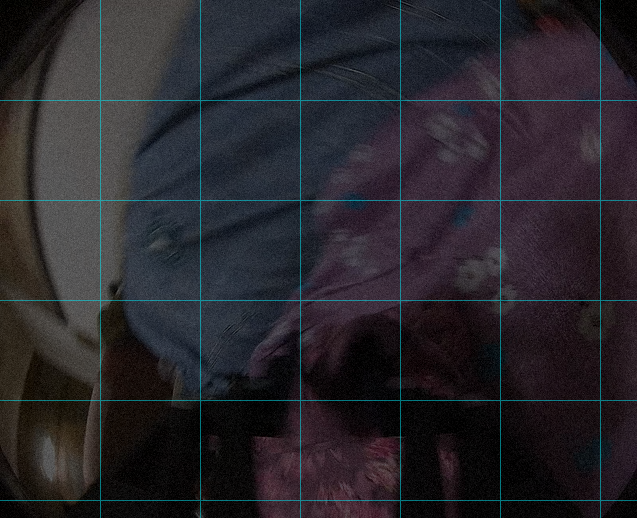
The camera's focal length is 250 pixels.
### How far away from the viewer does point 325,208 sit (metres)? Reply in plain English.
Along the camera's viewing axis, point 325,208 is 0.262 meters out.

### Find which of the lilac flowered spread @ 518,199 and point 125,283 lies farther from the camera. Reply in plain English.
Of the lilac flowered spread @ 518,199 and point 125,283, the one sitting further away is point 125,283.

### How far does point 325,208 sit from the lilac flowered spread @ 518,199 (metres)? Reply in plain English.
The direct distance between the lilac flowered spread @ 518,199 and point 325,208 works out to 0.192 meters.

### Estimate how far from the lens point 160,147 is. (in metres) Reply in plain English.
As far as I can tell, point 160,147 is 0.285 meters from the camera.

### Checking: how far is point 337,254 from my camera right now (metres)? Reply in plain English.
From the viewpoint of this photo, point 337,254 is 0.283 meters away.

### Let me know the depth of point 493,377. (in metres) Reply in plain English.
Point 493,377 appears at a camera distance of 0.113 meters.

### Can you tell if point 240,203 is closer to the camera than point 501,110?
No.

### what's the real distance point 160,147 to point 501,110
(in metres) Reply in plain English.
Point 160,147 and point 501,110 sit about 0.432 meters from each other.

